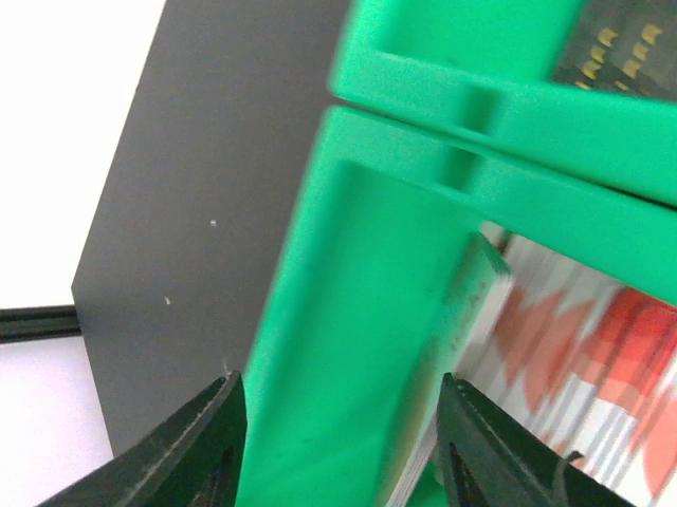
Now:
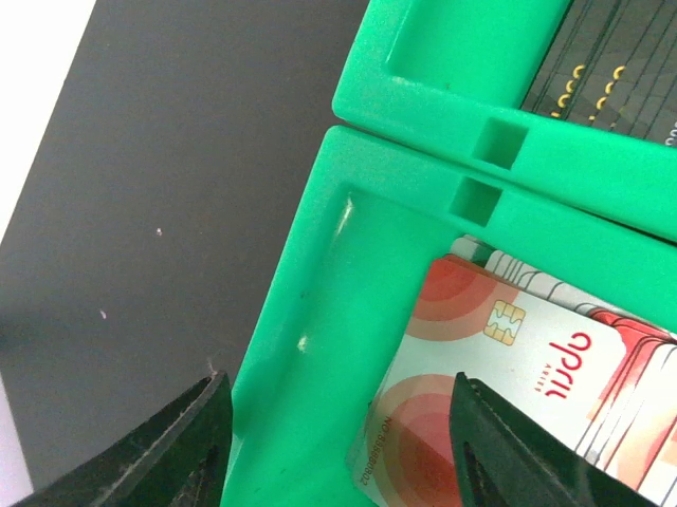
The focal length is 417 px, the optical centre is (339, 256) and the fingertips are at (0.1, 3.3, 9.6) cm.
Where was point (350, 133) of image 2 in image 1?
[344, 110]
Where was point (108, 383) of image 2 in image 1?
[172, 364]
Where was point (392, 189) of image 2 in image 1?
[383, 162]
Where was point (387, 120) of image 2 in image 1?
[377, 96]
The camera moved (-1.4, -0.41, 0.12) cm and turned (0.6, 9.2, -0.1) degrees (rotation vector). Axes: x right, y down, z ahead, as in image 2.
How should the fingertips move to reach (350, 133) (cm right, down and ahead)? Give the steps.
Match in image 1: (344, 110)
Lens distortion: small
Without the rotation = (344, 110) rotated by (-0.6, -9.2, 0.1) degrees = (277, 113)
Parallax in x = 277 − 350 = -73 px
Pixels from centre = 277 − 339 = -62 px
Depth = (focal length × move right − pixels from centre × move ahead) ÷ parallax = (417 × (-1.4) − (-62) × 0.12) ÷ (-73) = (-583.8 − (-7.44)) ÷ (-73) = -576.36 ÷ (-73) = 7.9 cm
Right of the camera = (x − centre x) × depth ÷ focal length = (350 − 339) × 7.9 ÷ 417 = 0.2 cm
Down from the camera = (y − centre y) × depth ÷ focal length = (133 − 256) × 7.9 ÷ 417 = -2.3 cm
Offset = (right, down, depth) − fingertips = (0.2, -2.3, 7.9) − (0.1, 3.3, 9.6) = (0.1, -5.6, -1.7) cm
Is that point where the fingertips would close? no
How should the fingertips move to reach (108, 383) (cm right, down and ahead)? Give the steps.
Match in image 1: (172, 364)
Lens distortion: small, but there's too little parallax to triangulate reliably
Estimated depth ≈ 28.1 cm
Right of the camera ≈ -15.8 cm
Down from the camera ≈ 8.7 cm
Offset = (right, down, depth) − fingertips = (-15.8, 8.7, 28.1) − (0.1, 3.3, 9.6) = (-15.9, 5.4, 18.5) cm
Is that point where the fingertips would close? no
